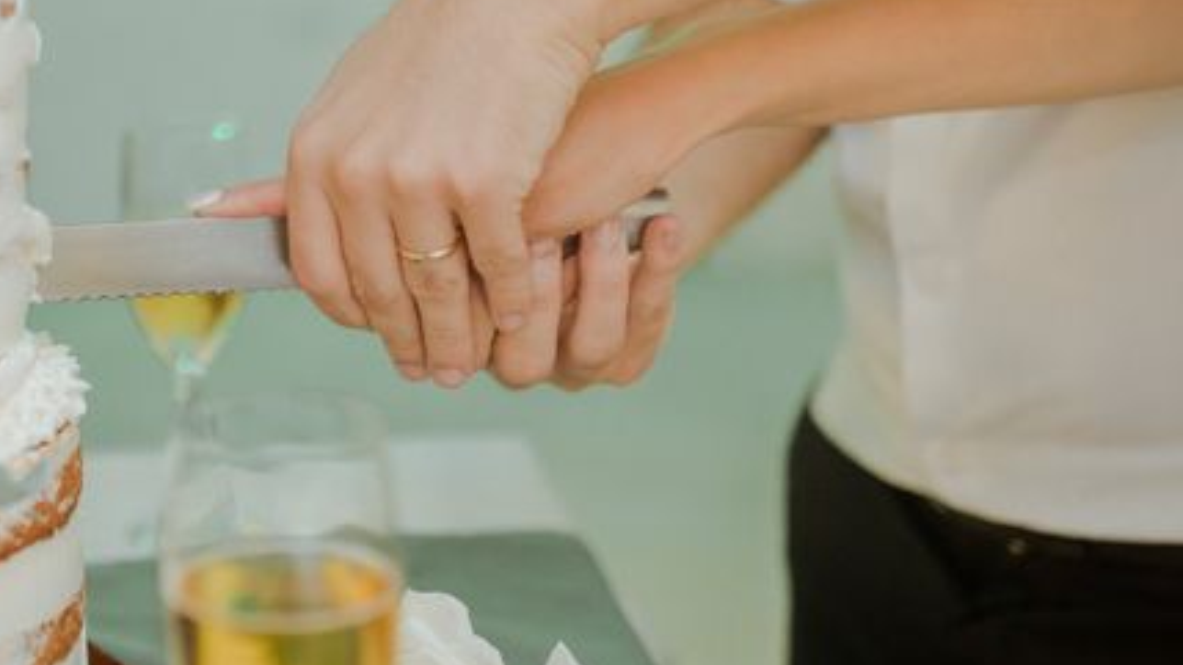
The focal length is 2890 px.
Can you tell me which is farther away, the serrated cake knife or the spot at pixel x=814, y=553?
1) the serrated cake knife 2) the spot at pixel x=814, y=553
2) the spot at pixel x=814, y=553
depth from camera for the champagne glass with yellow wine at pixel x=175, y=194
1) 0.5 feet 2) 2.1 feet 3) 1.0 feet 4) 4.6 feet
4) 4.6 feet
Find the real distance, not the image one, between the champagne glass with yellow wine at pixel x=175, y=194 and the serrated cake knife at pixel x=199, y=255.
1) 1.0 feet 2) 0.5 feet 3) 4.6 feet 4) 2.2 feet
1) 1.0 feet
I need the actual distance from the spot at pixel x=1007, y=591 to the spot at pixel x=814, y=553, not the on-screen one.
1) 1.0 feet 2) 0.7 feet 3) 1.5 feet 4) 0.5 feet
4) 0.5 feet
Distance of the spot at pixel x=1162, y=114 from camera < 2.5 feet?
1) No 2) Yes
1) No
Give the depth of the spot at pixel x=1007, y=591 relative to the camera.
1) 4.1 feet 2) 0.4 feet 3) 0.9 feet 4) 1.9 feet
1) 4.1 feet
